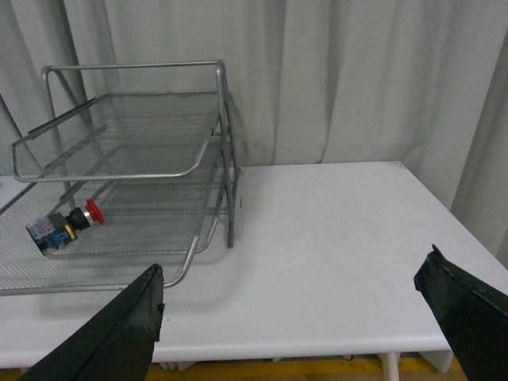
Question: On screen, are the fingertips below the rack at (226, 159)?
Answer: Yes.

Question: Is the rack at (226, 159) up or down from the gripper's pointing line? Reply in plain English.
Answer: You'd move down.

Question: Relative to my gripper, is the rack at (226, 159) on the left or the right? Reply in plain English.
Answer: Left, judging by the image.

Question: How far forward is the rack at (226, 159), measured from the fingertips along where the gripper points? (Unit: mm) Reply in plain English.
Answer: Looks like 384 mm.

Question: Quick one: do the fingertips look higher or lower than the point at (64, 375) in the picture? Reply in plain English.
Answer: The fingertips are higher in the picture.

